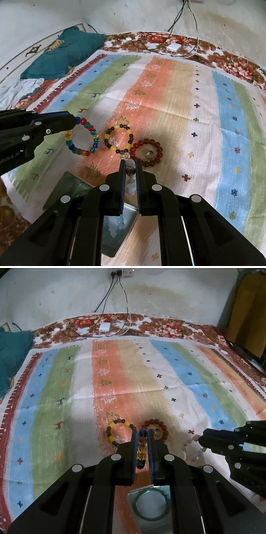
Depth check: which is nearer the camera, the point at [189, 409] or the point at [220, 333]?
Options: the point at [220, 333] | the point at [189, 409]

the point at [189, 409]

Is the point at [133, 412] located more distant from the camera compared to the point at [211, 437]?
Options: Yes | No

Yes

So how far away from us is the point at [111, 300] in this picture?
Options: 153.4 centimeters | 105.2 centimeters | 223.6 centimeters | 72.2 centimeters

72.2 centimeters

